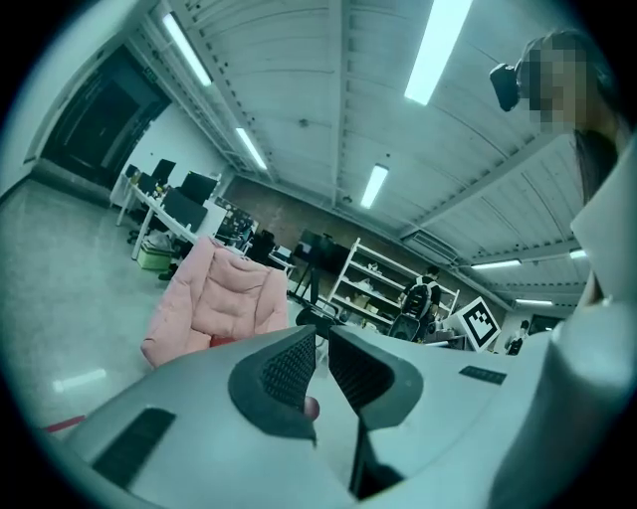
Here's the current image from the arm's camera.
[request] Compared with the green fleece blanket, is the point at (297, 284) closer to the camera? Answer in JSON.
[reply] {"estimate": null}
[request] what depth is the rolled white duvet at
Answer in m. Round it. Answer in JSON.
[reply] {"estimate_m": null}
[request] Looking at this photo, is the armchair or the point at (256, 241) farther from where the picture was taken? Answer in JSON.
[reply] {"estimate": "point at (256, 241)"}
